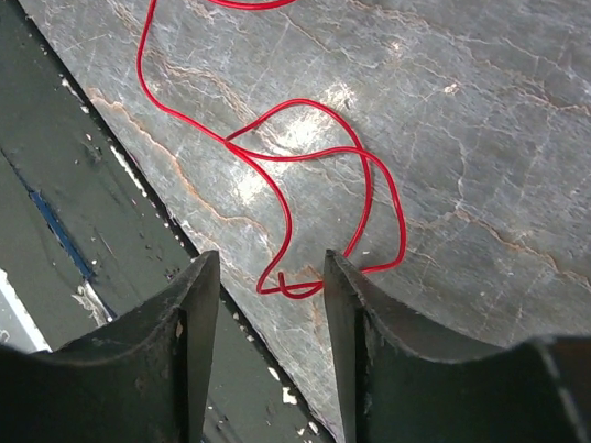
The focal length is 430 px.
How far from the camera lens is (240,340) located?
7.69 inches

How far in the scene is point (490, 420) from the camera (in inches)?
1.74

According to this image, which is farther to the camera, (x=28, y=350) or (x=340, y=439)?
(x=28, y=350)

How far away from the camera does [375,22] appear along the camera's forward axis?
0.508 ft

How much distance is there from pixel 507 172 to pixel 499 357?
121 mm

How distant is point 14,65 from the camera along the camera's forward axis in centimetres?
22.3

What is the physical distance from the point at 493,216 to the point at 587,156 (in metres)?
0.03

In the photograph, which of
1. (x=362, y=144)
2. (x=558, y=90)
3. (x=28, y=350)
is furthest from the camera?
(x=28, y=350)

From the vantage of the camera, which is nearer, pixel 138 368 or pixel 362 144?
pixel 138 368

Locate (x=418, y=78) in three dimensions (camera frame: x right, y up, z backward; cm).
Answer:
(4.4, 5.1, -15.3)

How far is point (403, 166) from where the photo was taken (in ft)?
0.52

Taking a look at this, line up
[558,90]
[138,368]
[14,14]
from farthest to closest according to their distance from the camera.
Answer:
[14,14], [558,90], [138,368]

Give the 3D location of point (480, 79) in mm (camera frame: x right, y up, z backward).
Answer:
(62, 48, -146)

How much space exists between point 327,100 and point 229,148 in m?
0.05

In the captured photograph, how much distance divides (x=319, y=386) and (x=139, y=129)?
0.14m

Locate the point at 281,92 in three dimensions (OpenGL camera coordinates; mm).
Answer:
(-6, 52, -172)

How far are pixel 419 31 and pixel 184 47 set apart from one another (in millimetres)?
99

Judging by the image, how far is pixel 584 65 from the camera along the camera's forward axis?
13.5 cm

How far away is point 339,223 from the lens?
6.73 inches

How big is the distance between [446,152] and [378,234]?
0.127 feet

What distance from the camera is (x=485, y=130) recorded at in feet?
0.48

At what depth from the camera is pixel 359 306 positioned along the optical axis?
9.7cm
